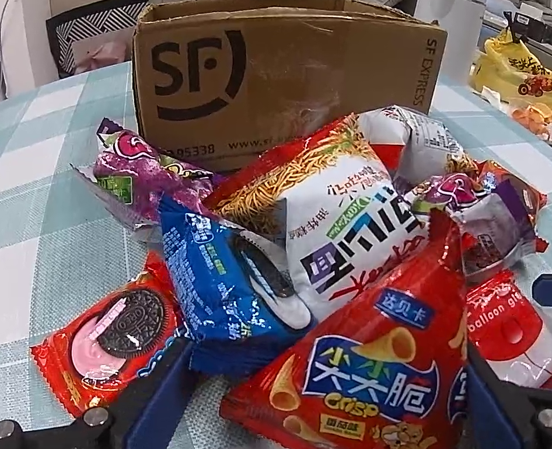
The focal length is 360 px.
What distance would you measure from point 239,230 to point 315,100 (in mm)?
140

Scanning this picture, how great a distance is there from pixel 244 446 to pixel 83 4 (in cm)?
227.1

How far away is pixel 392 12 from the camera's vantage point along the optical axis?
0.285 m

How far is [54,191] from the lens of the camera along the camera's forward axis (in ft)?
0.890

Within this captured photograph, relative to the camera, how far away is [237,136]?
0.255 m

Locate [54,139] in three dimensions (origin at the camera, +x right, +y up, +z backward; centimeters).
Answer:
(-25.1, 9.7, -34.1)

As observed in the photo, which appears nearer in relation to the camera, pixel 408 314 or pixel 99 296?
pixel 408 314

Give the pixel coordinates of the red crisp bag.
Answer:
(369,376)

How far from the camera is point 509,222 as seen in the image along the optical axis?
16.7 cm

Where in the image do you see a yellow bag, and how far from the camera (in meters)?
[520, 72], 0.729 meters

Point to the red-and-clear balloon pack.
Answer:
(503, 323)

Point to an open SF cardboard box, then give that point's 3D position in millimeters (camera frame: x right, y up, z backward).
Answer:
(287, 78), at (6, 101, -235)

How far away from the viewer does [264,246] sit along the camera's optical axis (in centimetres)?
16.0

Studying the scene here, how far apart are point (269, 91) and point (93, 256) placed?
16.2 cm

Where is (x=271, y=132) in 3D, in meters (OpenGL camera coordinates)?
(-0.005, 0.069, -0.262)

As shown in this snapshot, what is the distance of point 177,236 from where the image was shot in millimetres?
150

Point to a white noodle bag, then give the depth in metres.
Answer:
(345, 230), 0.147 metres

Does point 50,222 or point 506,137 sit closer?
point 50,222

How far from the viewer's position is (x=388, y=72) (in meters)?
0.252

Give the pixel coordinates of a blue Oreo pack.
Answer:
[229,288]

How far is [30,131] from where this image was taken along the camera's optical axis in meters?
0.363

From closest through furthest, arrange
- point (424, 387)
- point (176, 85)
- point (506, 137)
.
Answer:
1. point (424, 387)
2. point (176, 85)
3. point (506, 137)

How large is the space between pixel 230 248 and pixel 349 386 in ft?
0.247
